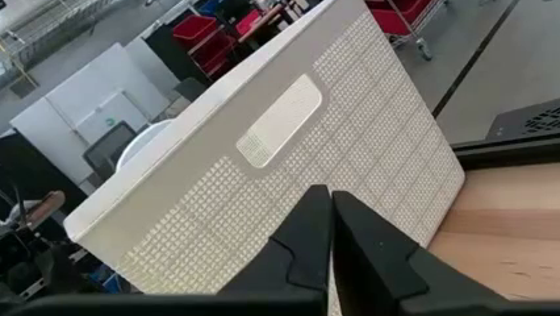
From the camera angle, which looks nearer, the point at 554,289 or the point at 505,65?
the point at 554,289

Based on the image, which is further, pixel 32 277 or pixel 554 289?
pixel 32 277

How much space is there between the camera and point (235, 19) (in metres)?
5.069

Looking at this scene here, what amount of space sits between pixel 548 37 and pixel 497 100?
1.682ft

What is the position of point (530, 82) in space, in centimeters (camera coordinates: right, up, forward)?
(117.5, 35.4, 193.8)

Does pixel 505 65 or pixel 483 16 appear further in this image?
pixel 483 16

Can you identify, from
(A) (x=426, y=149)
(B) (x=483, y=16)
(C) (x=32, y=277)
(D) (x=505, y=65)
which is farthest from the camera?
(B) (x=483, y=16)

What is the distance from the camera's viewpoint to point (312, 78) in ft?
1.014

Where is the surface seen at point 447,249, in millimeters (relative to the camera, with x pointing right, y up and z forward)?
(142, -77, 360)

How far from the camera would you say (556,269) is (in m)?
0.280

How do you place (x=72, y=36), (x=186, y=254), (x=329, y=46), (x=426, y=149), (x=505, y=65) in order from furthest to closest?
1. (x=72, y=36)
2. (x=505, y=65)
3. (x=426, y=149)
4. (x=329, y=46)
5. (x=186, y=254)

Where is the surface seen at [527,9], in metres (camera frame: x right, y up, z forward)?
(1.544, 0.920, 2.544)

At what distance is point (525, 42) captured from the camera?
7.405ft

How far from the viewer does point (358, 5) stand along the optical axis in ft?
1.102

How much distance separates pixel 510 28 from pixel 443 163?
2.590 metres

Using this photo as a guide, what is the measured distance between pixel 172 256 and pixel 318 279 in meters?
0.205

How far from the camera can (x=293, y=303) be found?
1.42 inches

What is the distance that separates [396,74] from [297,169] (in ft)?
0.425

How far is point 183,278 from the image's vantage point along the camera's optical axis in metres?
0.256

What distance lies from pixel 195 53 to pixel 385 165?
507.7 cm

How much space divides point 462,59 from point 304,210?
2.815m

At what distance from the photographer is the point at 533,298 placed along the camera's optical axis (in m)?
0.276

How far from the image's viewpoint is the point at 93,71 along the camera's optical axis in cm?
499.1
